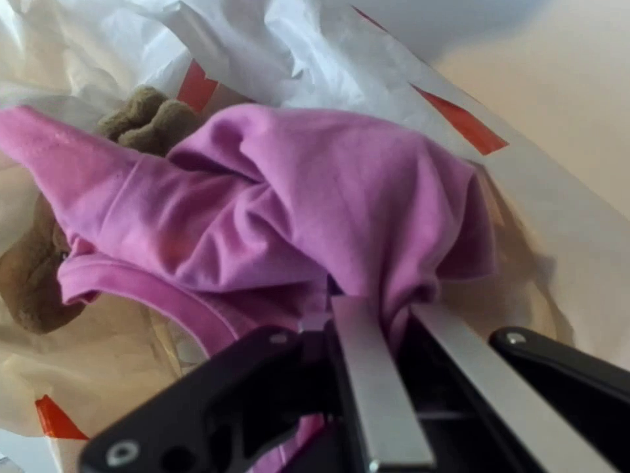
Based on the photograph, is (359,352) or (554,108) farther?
(554,108)

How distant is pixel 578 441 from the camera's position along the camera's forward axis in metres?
0.079

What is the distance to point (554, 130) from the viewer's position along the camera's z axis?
30.4 cm

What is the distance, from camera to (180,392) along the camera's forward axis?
0.093 metres

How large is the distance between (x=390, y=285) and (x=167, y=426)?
0.241 ft

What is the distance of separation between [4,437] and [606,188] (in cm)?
52.6

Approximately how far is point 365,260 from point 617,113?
0.246 meters

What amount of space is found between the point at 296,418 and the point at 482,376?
46 millimetres

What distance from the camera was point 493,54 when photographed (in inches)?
11.07

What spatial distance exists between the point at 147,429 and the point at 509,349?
0.086 metres

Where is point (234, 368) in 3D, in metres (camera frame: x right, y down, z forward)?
(-0.017, 0.028, 0.102)

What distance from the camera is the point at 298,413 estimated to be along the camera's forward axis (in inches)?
4.74

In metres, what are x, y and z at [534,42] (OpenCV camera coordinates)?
(0.121, -0.108, 0.279)

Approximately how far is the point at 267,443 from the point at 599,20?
28.5 centimetres

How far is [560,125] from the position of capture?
0.992 feet

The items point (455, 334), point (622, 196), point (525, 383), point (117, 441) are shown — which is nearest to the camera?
point (117, 441)

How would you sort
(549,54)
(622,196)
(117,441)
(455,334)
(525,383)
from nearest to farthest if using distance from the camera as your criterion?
1. (117,441)
2. (525,383)
3. (455,334)
4. (549,54)
5. (622,196)

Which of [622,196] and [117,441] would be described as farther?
[622,196]

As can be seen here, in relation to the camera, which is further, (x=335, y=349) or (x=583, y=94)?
(x=583, y=94)

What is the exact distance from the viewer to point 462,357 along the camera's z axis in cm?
10.8

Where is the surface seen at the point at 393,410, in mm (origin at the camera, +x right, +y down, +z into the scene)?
(14, 31, 86)

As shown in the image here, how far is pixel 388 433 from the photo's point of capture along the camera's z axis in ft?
0.257

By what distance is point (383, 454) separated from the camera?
7.3 centimetres
